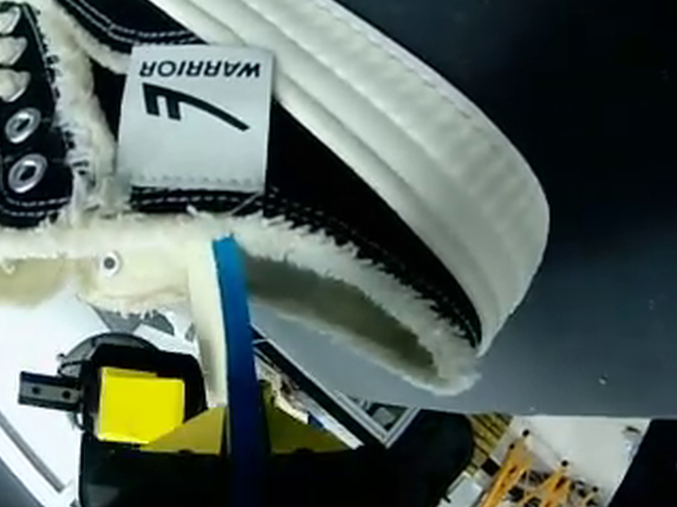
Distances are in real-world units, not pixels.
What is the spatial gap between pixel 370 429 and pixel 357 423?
47mm

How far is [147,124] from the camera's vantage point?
0.327ft

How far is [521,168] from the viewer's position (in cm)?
10.6

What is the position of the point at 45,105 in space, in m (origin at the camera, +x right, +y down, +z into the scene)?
(-0.084, -0.044, 0.105)

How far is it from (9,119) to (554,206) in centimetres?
15.8

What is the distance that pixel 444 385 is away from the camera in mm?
121

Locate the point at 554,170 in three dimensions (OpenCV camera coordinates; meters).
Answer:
(0.054, -0.019, 0.100)

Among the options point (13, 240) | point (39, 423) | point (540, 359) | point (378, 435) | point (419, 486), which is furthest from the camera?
point (39, 423)

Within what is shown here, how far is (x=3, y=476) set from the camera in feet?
8.06

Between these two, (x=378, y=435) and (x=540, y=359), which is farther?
(x=378, y=435)

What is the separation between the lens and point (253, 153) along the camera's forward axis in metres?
0.10

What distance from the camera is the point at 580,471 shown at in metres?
2.35

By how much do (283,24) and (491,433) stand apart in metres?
2.76

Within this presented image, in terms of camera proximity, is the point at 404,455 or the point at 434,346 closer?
the point at 434,346

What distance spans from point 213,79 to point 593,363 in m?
0.15

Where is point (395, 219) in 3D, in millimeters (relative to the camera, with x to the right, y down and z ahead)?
(14, -8, 108)

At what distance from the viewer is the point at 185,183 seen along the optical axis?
0.332 ft

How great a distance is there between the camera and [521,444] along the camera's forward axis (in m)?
2.75

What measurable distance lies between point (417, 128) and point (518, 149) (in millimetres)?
27

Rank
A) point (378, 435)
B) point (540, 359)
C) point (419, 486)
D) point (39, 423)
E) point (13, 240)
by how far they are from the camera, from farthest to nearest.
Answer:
point (39, 423)
point (419, 486)
point (378, 435)
point (540, 359)
point (13, 240)

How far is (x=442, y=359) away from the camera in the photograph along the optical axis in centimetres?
11.3

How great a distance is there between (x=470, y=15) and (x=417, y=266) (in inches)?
2.29
